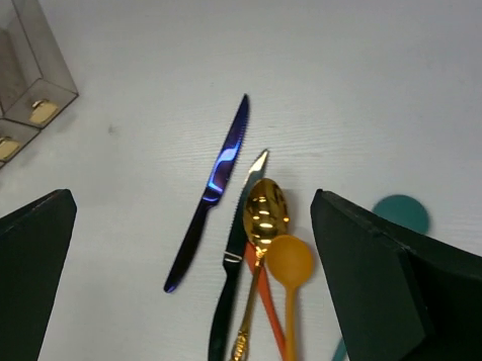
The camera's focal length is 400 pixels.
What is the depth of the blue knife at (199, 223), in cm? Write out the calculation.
Real span ≈ 20.4 cm
Opposite edges: (172, 291), (250, 103)
Apparent span = √((250 − 172)² + (291 − 103)²) = 204 px
Distance from the camera = focal length × real span ÷ apparent span = 400 × 20.4 ÷ 204 = 40.0 cm
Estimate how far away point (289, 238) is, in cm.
34.0
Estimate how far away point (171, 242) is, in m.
0.414
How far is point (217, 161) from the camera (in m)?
0.404
